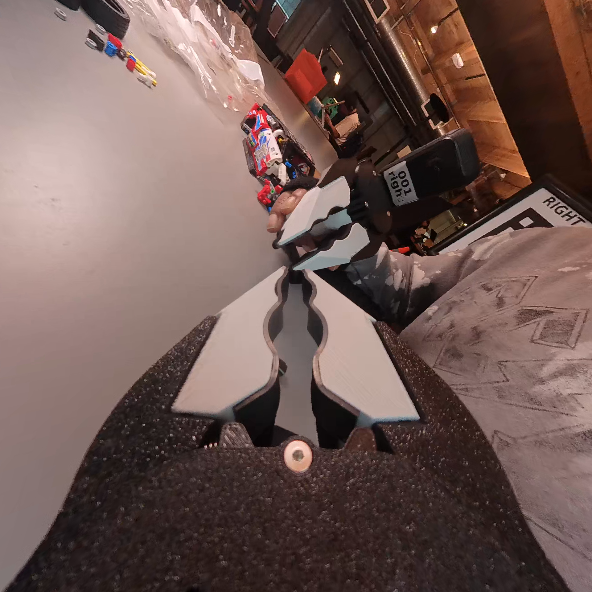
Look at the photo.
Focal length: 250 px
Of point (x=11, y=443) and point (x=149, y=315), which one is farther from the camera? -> Point (x=149, y=315).
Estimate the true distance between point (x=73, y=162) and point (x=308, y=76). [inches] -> 113.3 inches.
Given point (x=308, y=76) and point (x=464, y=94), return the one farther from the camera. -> Point (x=464, y=94).
